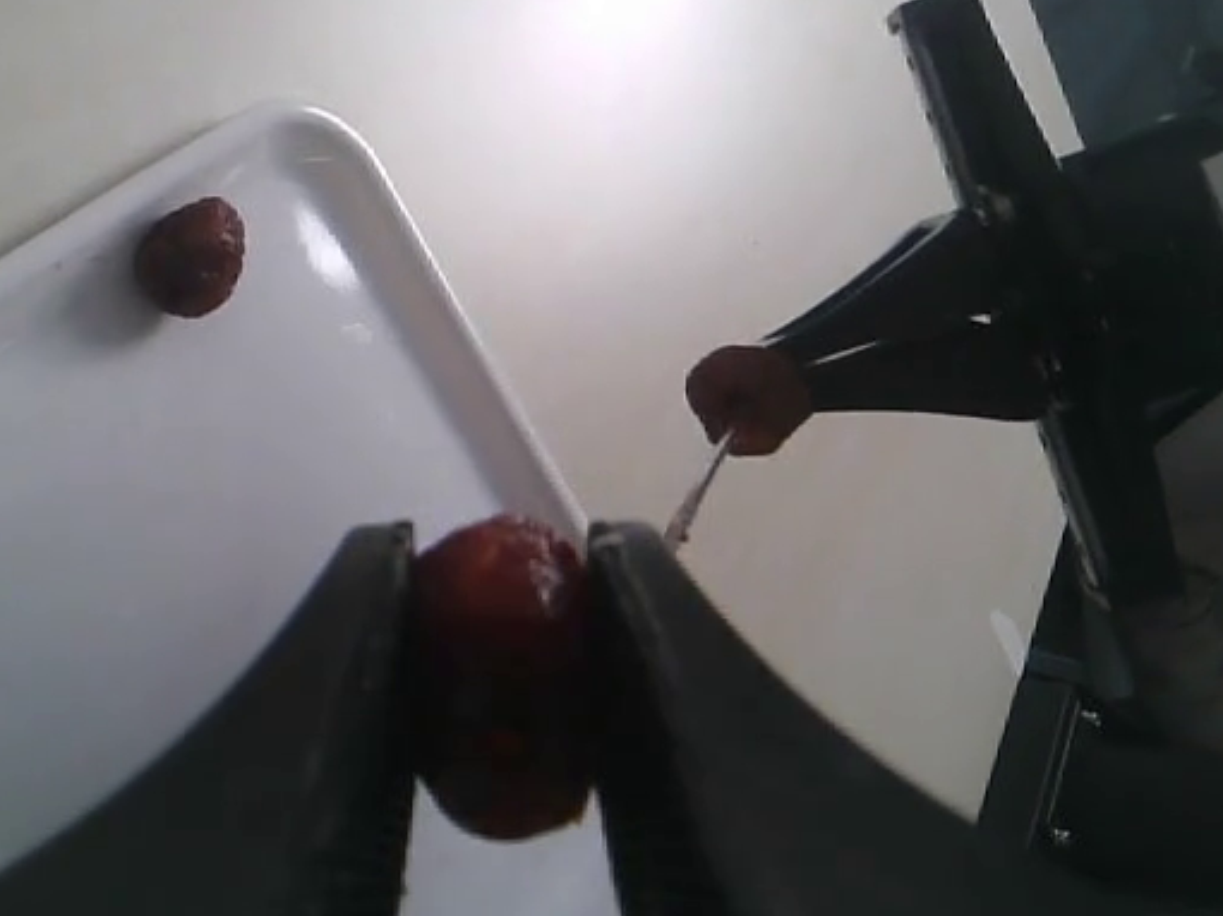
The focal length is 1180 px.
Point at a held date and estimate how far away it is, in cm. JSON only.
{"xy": [497, 687], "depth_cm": 10.6}
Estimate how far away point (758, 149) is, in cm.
50.8
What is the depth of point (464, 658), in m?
0.11
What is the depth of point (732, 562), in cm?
43.7
